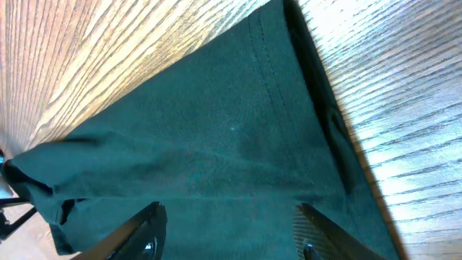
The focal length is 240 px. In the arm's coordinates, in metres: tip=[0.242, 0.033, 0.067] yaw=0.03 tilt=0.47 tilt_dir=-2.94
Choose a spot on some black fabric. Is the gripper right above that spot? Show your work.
Black fabric: at (209, 144)
Going straight down, the gripper lands at: (277, 138)
Error right in the image ~ -0.048 m
Error up in the image ~ -0.017 m
Image right, in the arm's axes = (cos(yaw), sin(yaw)) = (cos(0.03), sin(0.03)) = (1.000, 0.030)
Image up, in the arm's axes = (-sin(yaw), cos(yaw)) = (-0.030, 1.000)
Move = error right * image right + error up * image up = -0.048 * (1.000, 0.030) + (-0.017) * (-0.030, 1.000) = (-0.047, -0.018) m
Target = tip + move = (0.242, 0.033) + (-0.047, -0.018) = (0.195, 0.015) m
Distance to move = sqrt((-0.047)**2 + (-0.018)**2) = 0.050 m
Lined up (within 0.02 m)? 0.050 >= 0.02, so no
